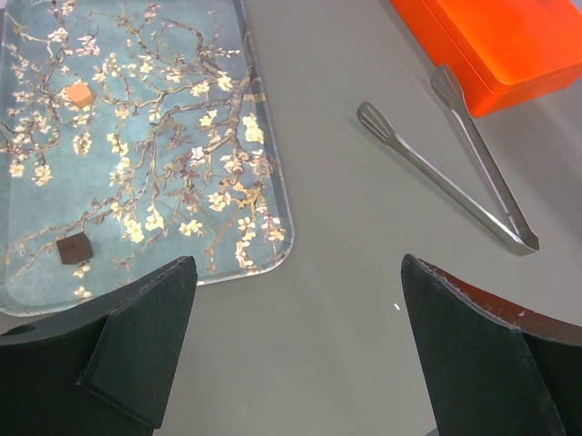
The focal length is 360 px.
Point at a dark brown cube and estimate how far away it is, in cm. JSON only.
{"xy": [75, 250], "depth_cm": 35.3}
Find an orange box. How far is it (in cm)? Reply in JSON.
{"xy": [512, 52], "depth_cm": 45.4}
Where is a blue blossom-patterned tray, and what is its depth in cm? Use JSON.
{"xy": [162, 170], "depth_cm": 41.0}
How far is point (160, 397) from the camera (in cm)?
11.3
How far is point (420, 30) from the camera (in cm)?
52.4
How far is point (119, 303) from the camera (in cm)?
9.3
